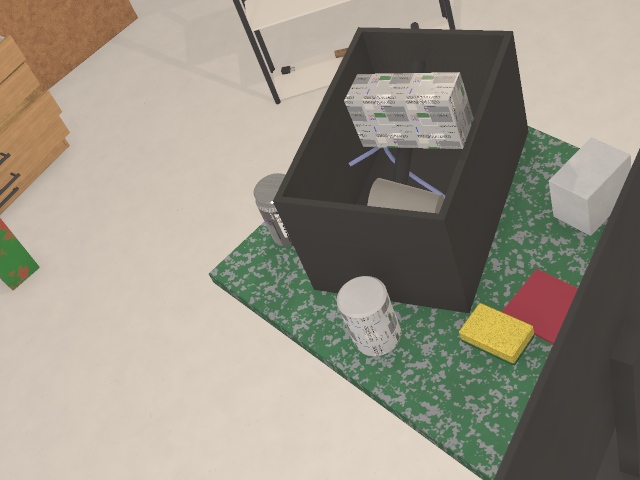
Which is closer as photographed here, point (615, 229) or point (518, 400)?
point (615, 229)

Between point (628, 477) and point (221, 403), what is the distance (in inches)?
55.24

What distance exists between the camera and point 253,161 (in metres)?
3.00

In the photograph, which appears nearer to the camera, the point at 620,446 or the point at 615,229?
the point at 615,229

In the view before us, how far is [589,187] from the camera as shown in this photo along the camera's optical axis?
143.0 cm

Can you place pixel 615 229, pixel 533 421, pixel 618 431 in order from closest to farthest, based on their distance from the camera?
pixel 533 421 → pixel 615 229 → pixel 618 431

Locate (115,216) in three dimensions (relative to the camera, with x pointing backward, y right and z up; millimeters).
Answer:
(-3014, -636, 73)

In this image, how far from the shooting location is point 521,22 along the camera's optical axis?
3.07 metres

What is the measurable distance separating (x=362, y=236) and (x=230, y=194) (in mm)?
1587

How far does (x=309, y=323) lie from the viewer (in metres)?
1.52

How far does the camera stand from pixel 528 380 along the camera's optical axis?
1356mm

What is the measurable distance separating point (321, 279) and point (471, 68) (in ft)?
1.38

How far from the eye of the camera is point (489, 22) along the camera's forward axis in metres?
3.11

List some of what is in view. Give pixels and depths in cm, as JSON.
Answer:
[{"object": "tile", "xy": [542, 304], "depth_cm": 142.1}]

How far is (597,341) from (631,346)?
8.3 centimetres

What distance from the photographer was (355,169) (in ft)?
5.35

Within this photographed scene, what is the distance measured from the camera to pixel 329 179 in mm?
1542

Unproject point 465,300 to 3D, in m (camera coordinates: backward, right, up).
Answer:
(-1.428, 0.214, -0.089)
